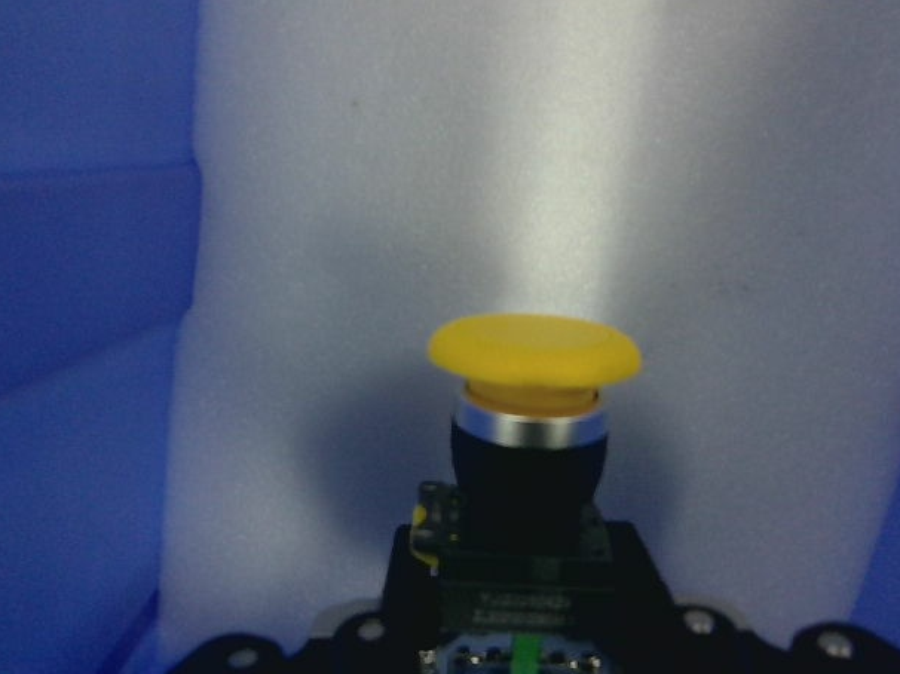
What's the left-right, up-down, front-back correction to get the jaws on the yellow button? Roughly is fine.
0.00 metres to the right / 0.05 metres up / 0.02 metres back

